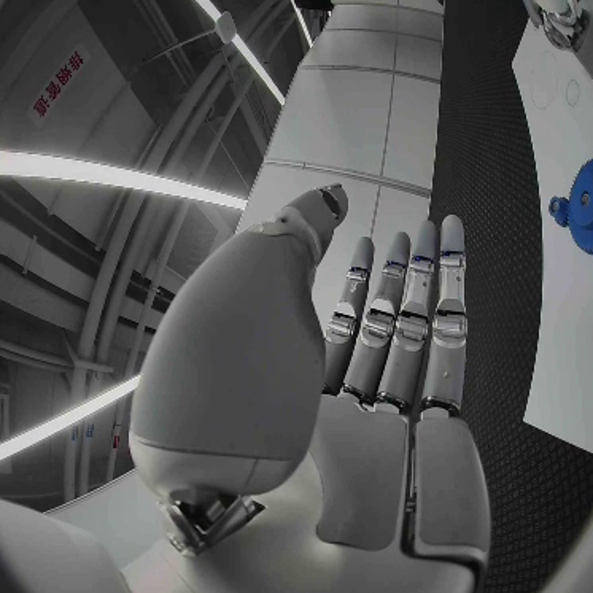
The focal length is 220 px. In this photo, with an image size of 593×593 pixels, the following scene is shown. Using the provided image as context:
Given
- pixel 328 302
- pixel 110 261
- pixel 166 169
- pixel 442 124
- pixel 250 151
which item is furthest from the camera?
pixel 250 151

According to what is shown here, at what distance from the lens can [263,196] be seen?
136.3 cm

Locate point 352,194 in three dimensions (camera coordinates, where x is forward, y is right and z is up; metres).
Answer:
(1.218, 0.342, 0.495)

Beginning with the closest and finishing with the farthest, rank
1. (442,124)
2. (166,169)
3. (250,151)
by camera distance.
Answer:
(442,124)
(166,169)
(250,151)

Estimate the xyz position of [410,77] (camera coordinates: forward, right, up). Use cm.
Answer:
(121.8, 95.0, 140.8)

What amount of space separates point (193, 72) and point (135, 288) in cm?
231.7

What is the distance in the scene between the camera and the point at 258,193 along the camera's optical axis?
138.3cm

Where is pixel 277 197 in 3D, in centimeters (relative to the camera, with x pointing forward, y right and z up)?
(135.4, -12.8, 52.5)

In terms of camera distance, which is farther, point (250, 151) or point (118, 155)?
point (250, 151)

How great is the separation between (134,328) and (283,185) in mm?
2164

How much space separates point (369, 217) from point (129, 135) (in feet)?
7.622

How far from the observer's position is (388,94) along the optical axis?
1255mm

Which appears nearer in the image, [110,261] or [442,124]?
[442,124]

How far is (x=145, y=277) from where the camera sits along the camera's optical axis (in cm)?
211.8

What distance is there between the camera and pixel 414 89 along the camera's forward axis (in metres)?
1.196

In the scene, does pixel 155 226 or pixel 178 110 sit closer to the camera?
pixel 178 110

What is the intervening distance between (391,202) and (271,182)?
81.5 centimetres

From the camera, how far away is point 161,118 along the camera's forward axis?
1886 millimetres

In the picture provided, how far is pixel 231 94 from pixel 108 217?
1994mm

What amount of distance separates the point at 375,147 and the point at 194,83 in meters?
2.119

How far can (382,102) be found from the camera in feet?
4.131

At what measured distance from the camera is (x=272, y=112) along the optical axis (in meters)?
3.206

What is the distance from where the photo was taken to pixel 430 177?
109.0cm
